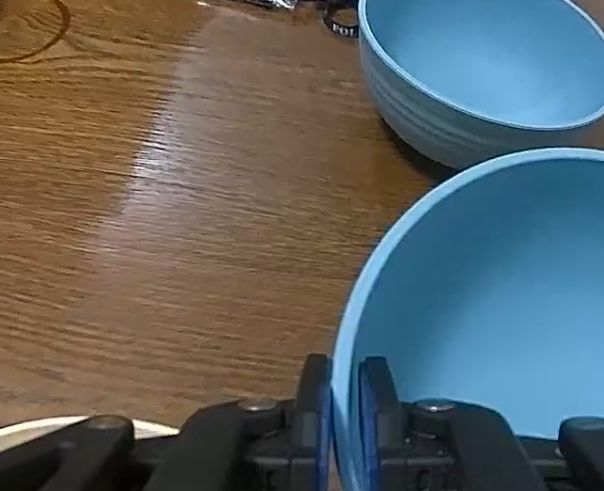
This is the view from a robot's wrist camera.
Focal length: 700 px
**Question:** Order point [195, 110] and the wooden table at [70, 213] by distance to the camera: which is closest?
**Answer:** The wooden table at [70, 213].

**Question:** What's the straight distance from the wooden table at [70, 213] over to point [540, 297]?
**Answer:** 23.6 centimeters.

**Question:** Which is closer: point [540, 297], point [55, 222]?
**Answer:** Point [540, 297].

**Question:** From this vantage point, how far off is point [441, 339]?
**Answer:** 20.1 centimeters.

